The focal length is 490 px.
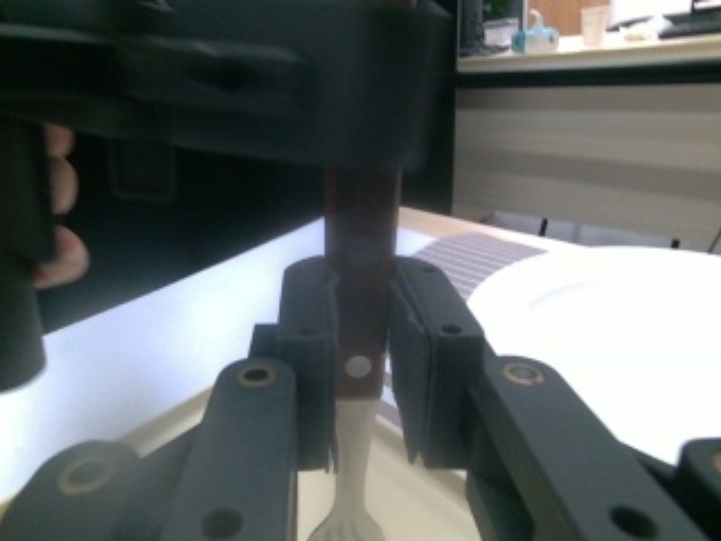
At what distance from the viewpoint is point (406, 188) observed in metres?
1.409

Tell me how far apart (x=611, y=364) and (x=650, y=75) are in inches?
34.50

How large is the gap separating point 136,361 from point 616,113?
4.517ft

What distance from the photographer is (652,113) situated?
51.06 inches

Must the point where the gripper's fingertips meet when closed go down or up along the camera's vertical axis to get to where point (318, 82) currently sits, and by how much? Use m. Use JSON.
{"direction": "up", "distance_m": 0.032}

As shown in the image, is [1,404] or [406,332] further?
[1,404]

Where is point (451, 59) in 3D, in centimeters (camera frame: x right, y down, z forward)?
(22.6, -52.9, 125.0)

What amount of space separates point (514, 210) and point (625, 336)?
54.63 inches

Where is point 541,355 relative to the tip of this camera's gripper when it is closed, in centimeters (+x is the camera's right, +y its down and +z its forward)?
(11.7, 4.8, 21.2)

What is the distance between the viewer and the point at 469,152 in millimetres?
1688

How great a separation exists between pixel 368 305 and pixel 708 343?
12.31 inches

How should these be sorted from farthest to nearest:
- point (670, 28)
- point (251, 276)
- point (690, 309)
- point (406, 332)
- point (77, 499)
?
point (670, 28) → point (251, 276) → point (690, 309) → point (406, 332) → point (77, 499)

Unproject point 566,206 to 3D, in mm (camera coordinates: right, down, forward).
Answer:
(616, -194, 1536)

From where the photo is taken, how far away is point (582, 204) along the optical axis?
59.17 inches

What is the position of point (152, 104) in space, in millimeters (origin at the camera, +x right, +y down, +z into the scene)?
(-31, -24, 69)

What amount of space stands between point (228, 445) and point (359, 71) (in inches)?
1.96

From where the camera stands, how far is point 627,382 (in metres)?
0.299

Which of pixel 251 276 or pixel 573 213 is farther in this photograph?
pixel 573 213

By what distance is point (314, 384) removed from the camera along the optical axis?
7.4 cm

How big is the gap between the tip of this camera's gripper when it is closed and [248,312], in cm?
33.7

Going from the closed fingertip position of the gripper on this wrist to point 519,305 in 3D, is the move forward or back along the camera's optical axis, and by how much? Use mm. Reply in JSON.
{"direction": "forward", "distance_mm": 237}

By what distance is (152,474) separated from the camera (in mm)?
56

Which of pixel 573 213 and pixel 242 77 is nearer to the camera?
pixel 242 77

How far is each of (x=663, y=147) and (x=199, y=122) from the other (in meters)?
1.494

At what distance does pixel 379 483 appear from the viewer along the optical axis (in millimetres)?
253

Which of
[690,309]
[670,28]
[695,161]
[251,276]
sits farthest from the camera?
[670,28]

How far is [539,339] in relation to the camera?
1.103 ft
